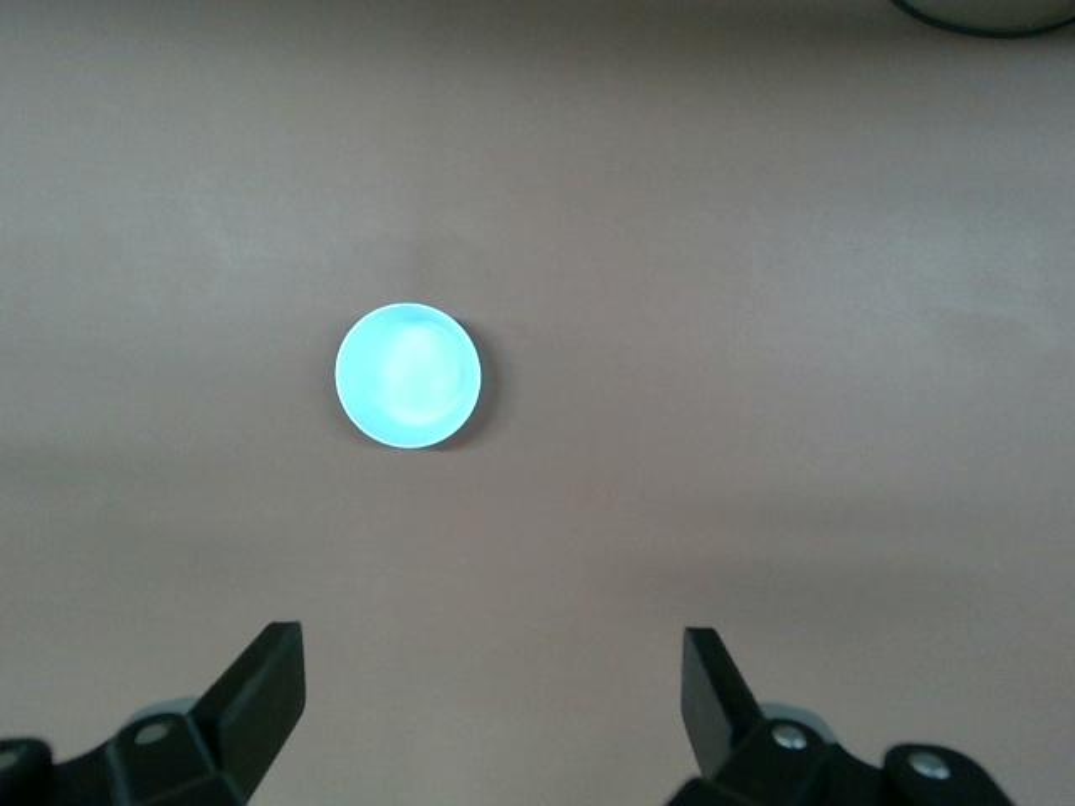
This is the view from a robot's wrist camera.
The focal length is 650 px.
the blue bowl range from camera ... 572 millimeters.
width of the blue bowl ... 119 millimeters.
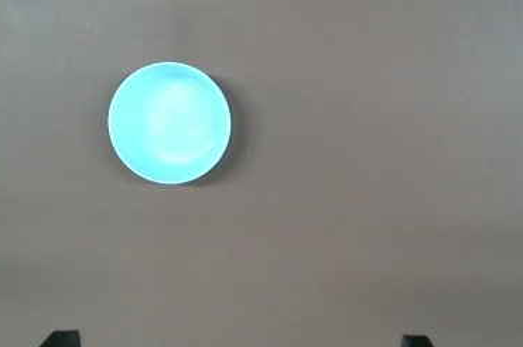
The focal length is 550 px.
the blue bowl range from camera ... 572 millimeters.
